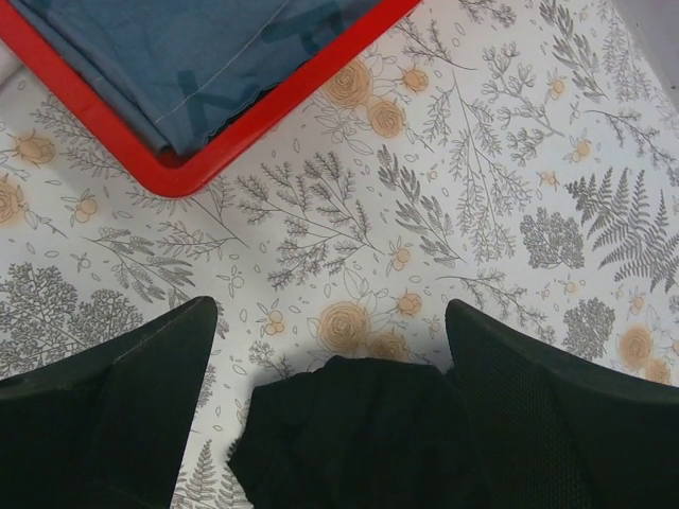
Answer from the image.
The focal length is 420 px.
How much further from the camera does the spot at pixel 612,67 appear to be than the spot at pixel 335,130 in cm? -> Relative to the camera, the spot at pixel 612,67 is deeper than the spot at pixel 335,130 by 6.1 centimeters.
What's the z-distance of the spot at pixel 420,294 from the camera in cm? -> The spot at pixel 420,294 sits 32.7 centimeters from the camera.
I'd like to know the distance between the spot at pixel 631,39 and the spot at pixel 654,63. Report lengths in cm. -> The spot at pixel 654,63 lies at a distance from the spot at pixel 631,39 of about 3.2 centimeters.
Depth estimate for the spot at pixel 437,463, please. Report lengths in cm. -> From where the picture was taken, the spot at pixel 437,463 is about 28.9 centimeters away.
From where the camera stands, is the spot at pixel 219,92 or the spot at pixel 654,63 closer? -> Weighing the spot at pixel 219,92 against the spot at pixel 654,63 for camera distance, the nearer is the spot at pixel 219,92.
I need to know: is the spot at pixel 631,39 over 50 centimeters from the camera? Return a boolean. -> false
how far away is the spot at pixel 612,67 from the spot at pixel 437,463
Report lengths in cm. -> The straight-line distance between the spot at pixel 437,463 and the spot at pixel 612,67 is 36.6 centimeters.
